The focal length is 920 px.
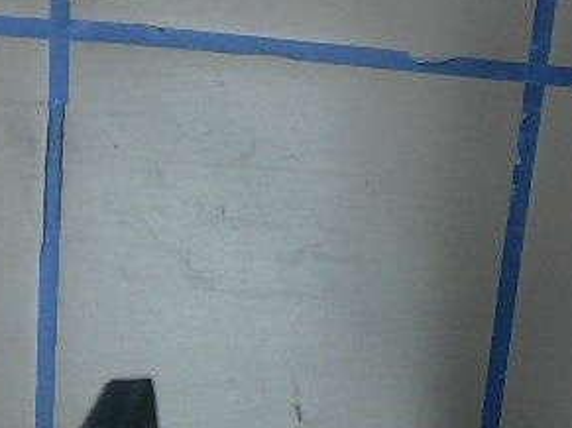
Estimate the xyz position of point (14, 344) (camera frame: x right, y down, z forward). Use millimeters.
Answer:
(-144, 70, 511)

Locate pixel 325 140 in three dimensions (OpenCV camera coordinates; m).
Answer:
(0.020, -0.037, 0.466)

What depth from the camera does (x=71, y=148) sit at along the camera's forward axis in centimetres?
48.3

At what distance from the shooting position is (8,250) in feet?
1.637

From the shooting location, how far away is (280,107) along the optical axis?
46.5cm

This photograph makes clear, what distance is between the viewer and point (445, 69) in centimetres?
45.1

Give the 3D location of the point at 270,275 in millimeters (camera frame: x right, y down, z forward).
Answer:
(-8, 32, 486)

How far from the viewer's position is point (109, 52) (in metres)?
0.469

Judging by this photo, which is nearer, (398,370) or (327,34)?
(327,34)

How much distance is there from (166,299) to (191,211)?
5.0 centimetres

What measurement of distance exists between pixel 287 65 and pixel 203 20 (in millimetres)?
47

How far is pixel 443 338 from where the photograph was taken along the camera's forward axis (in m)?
0.483

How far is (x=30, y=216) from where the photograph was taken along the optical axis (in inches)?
19.42

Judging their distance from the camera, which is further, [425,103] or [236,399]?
[236,399]

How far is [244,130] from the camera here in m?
0.470

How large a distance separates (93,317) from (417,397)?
178 millimetres

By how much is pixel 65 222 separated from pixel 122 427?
37.4 cm

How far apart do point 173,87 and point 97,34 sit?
0.151ft

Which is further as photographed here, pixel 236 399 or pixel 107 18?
pixel 236 399

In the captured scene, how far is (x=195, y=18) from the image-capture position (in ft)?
1.509

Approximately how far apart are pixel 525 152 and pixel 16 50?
0.860 ft
